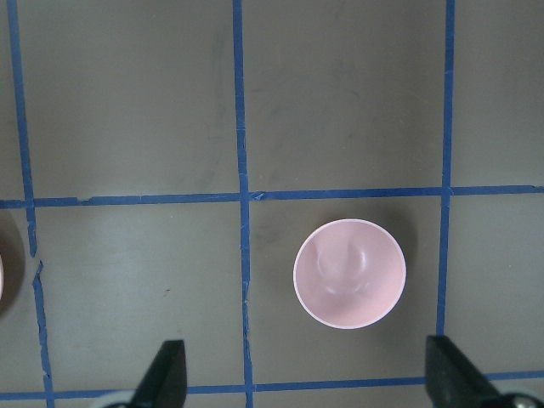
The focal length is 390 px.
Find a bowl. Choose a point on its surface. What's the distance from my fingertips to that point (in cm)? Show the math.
Where the fingertips would meet: at (303, 347), depth ≈ 16.0 cm
Bowl: at (348, 272), depth ≈ 46.8 cm
Ahead = object depth - fingertip depth = 46.8 - 16.0 = 30.8 cm
Right of the fingertips ≈ 7.8 cm
Down from the fingertips ≈ 2.2 cm
Total distance = √(ahead² + right² + down²) = √(30.8² + 7.8² + 2.2²) = 31.8 cm
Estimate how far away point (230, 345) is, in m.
0.48
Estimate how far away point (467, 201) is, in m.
0.46
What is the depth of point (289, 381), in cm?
48.6
